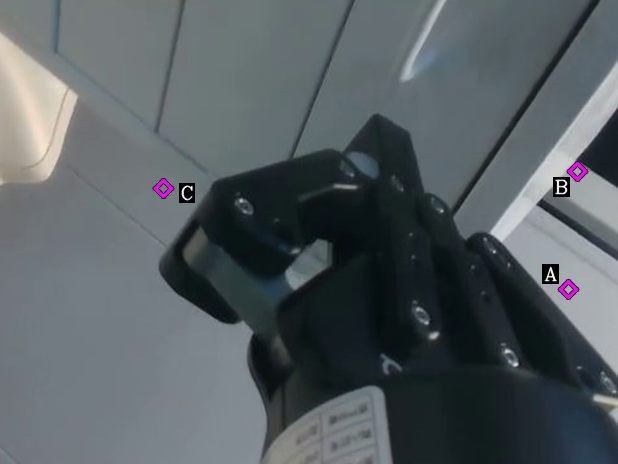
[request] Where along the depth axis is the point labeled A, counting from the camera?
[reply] About 3.9 ft
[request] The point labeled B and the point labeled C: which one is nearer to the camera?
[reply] The point labeled C
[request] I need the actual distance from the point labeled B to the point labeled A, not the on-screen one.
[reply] About 1.7 ft
